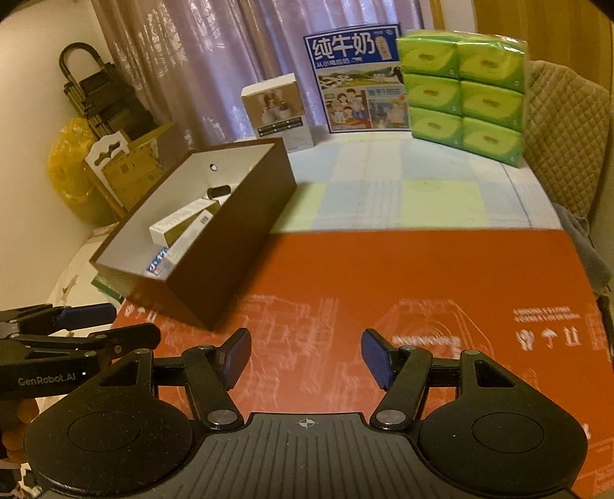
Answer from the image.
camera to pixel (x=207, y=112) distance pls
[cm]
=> 160.0 cm.
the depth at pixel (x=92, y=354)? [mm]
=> 117 mm.
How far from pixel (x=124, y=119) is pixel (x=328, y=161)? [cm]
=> 172.5 cm.
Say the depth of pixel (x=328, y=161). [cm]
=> 61.7 cm.
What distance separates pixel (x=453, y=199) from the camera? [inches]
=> 17.4 in.
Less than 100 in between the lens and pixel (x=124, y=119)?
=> Yep.
